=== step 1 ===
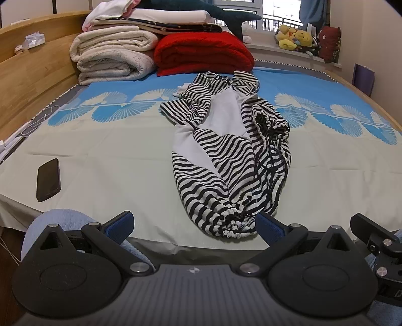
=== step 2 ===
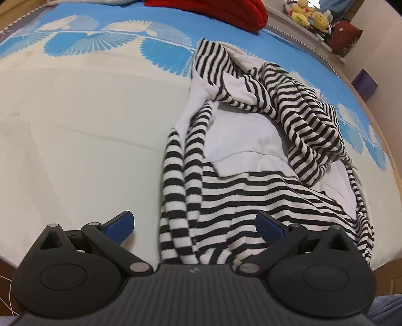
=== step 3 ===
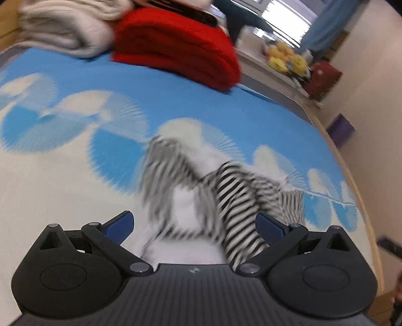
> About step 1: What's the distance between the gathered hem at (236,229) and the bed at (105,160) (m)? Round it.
roughly 0.37 meters
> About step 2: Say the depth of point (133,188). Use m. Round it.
roughly 0.21 meters
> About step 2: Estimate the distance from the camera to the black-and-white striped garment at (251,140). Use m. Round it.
roughly 0.29 meters
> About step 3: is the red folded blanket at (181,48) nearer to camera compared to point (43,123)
no
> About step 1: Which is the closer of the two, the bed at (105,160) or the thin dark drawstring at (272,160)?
the thin dark drawstring
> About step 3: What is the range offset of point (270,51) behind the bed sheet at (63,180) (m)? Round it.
roughly 0.92 meters
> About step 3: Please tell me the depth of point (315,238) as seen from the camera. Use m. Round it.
roughly 0.08 meters
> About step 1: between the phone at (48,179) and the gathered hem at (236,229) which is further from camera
the phone
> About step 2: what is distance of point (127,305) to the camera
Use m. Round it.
roughly 0.04 meters
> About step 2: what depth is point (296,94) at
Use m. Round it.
roughly 0.33 meters
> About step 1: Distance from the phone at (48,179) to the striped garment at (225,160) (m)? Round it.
roughly 0.49 meters
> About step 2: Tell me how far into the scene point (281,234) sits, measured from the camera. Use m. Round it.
roughly 0.10 meters
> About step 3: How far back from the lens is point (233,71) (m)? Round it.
roughly 0.72 meters
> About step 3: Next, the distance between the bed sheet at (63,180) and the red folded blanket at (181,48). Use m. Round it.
roughly 0.63 meters
